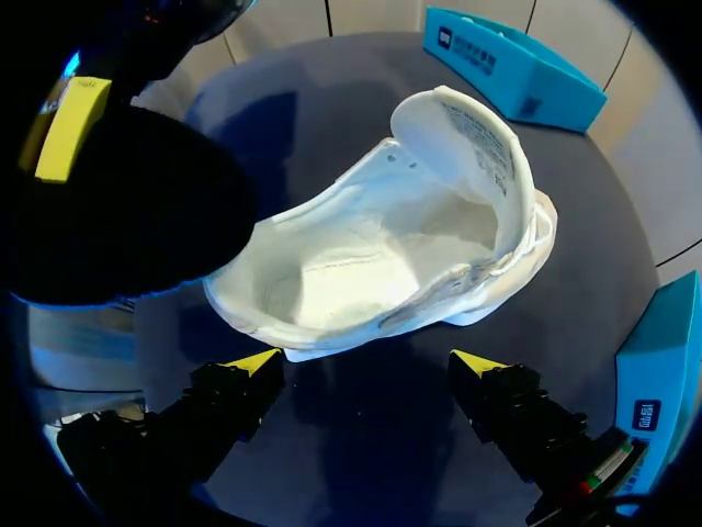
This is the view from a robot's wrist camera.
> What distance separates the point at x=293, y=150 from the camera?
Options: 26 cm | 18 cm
26 cm
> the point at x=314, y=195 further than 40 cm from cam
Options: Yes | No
No
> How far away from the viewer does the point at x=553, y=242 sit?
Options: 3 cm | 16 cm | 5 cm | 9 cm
16 cm
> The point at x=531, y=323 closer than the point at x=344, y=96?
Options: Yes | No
Yes
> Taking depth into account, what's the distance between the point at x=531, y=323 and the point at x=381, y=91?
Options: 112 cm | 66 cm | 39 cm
39 cm
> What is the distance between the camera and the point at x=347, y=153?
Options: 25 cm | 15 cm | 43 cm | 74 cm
25 cm
